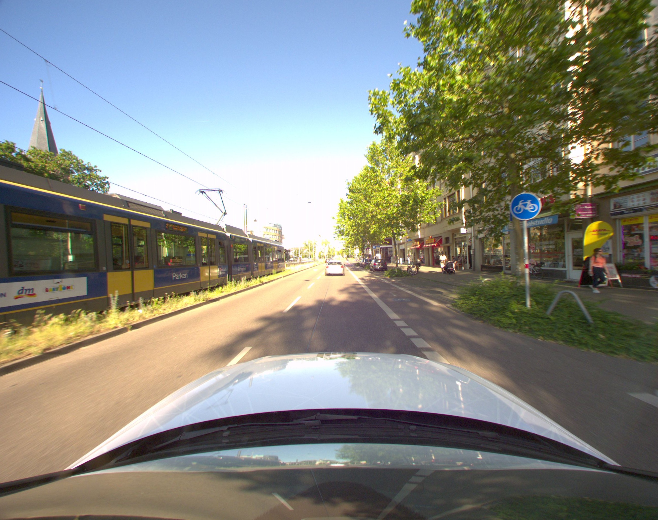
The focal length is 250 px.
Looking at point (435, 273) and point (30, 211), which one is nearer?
point (30, 211)

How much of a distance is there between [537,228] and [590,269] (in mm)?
6674

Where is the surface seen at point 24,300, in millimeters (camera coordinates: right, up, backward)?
(-5793, -773, -4611)

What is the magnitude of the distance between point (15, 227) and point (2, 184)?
76 centimetres

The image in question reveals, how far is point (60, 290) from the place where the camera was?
5.21 meters

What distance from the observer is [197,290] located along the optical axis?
407 inches

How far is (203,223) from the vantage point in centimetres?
1151

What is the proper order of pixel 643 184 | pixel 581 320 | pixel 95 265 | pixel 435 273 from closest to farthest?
1. pixel 581 320
2. pixel 95 265
3. pixel 643 184
4. pixel 435 273

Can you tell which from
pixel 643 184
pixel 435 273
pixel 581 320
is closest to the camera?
pixel 581 320

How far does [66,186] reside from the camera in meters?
5.67

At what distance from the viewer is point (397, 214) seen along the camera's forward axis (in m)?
18.5

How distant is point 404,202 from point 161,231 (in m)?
14.5

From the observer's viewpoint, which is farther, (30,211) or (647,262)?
(647,262)

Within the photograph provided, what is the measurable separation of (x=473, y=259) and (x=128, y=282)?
71.4ft

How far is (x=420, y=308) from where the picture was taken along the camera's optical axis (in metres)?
7.76

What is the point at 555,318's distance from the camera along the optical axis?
4.96 metres

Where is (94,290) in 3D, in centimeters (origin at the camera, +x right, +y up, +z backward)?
(-579, -76, -595)

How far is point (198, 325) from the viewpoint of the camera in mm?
6002

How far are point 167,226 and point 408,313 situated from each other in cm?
863

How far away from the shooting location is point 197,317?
6.95 meters

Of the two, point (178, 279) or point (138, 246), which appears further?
point (178, 279)

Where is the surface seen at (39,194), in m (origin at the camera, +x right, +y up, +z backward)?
(-5.95, 1.29, -4.98)

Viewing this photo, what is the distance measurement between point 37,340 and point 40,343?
12 cm
